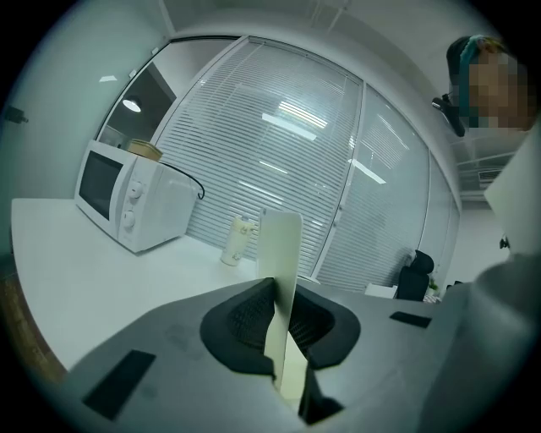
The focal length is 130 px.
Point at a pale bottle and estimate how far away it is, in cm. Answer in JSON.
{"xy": [238, 241], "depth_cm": 45.2}
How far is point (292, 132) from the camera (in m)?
0.61
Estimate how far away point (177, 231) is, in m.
0.43
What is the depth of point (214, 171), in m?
0.57
